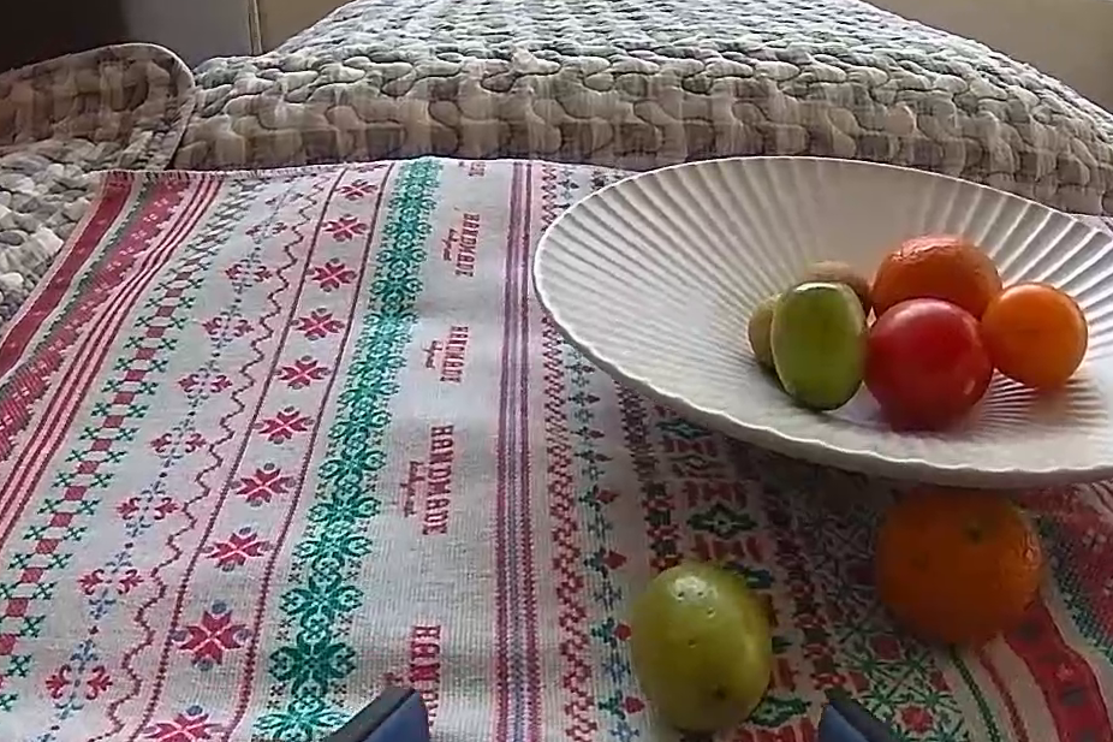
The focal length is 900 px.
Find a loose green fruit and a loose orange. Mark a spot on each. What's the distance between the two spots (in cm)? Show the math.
Loose green fruit: pixel (697, 663), depth ≈ 16.0 cm
Loose orange: pixel (956, 565), depth ≈ 17.8 cm
Difference in the image plane ≈ 5.8 cm
Depth difference = 17.8 - 16.0 = 1.8 cm
Total distance = sqrt(difference in the image plane^2 + depth difference^2) = sqrt(5.8^2 + 1.8^2) = 6.1 cm
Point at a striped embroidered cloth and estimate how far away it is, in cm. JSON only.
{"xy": [228, 461], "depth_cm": 23.4}
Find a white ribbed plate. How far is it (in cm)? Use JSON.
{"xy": [652, 243], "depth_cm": 28.8}
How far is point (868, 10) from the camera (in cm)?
64.5
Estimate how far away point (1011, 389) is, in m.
0.257
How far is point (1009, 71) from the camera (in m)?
0.461
